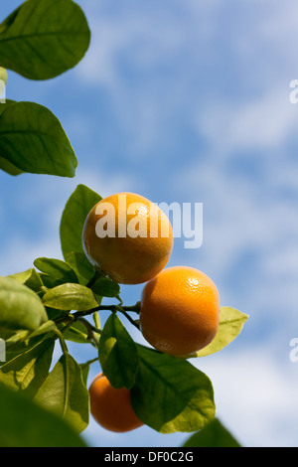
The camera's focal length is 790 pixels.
Teleop here, how wide is the orange @ (180, 311) so I can set the jaws?
(A) 4 centimeters
(B) 16 centimeters
(C) 6 centimeters
(D) 10 centimeters
Answer: (A)
Measure the width of the green leaf @ (171, 393) from the image.
(A) 3 centimeters
(B) 4 centimeters
(C) 6 centimeters
(D) 8 centimeters
Answer: (B)
Set the gripper width for the citrus fruit @ (127, 237): how wide is it?
(A) 16 centimeters
(B) 9 centimeters
(C) 30 centimeters
(D) 5 centimeters
Answer: (D)
Now find how far the orange @ (180, 311) is from the citrus fruit @ (127, 237).
(A) 11 centimeters
(B) 5 centimeters
(C) 7 centimeters
Answer: (B)
